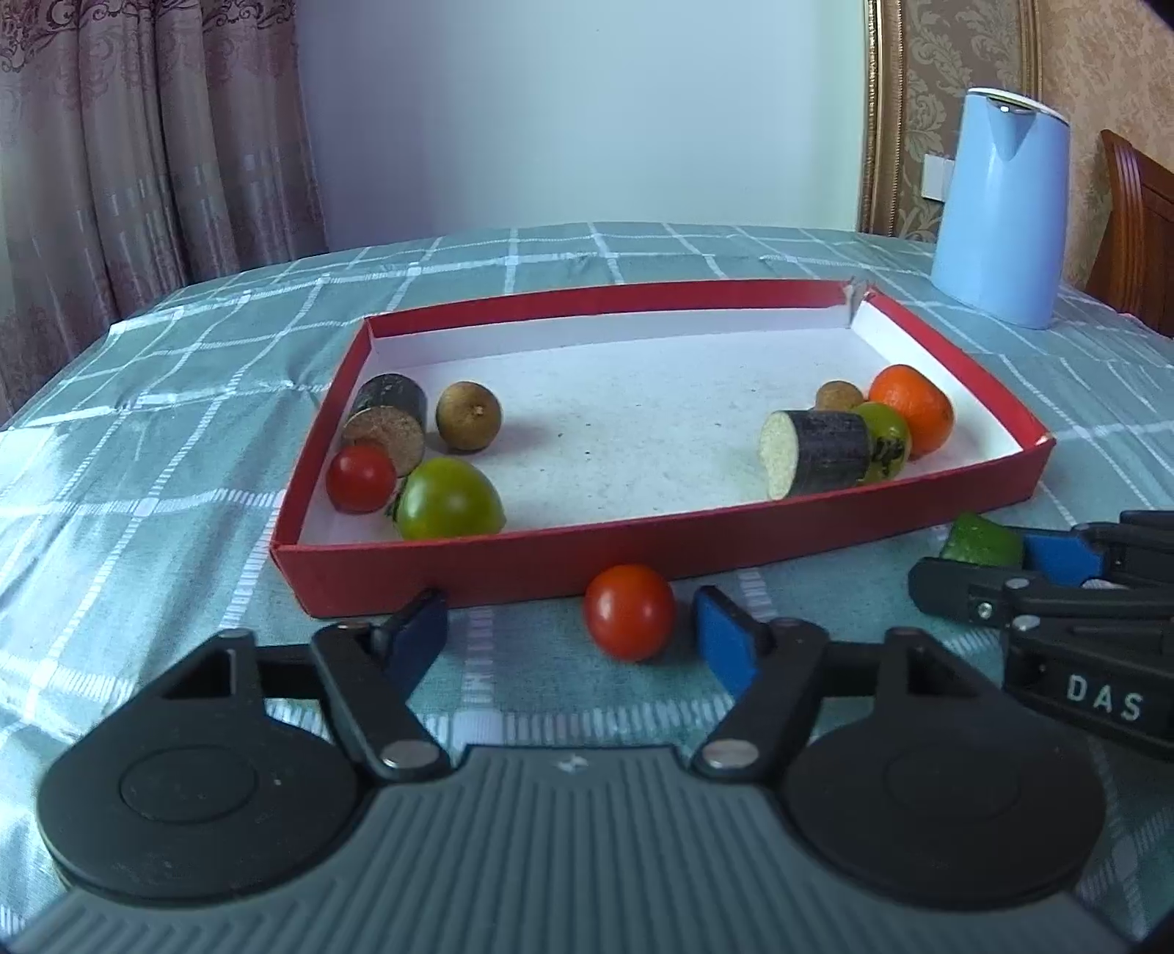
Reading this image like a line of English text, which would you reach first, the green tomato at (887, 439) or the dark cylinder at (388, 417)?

the dark cylinder

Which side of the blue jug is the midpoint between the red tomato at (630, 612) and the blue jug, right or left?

left

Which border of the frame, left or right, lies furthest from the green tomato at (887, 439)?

left

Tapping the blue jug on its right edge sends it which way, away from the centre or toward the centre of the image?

toward the centre

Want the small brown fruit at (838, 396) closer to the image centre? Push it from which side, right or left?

right

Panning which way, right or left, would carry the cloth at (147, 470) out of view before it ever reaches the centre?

right

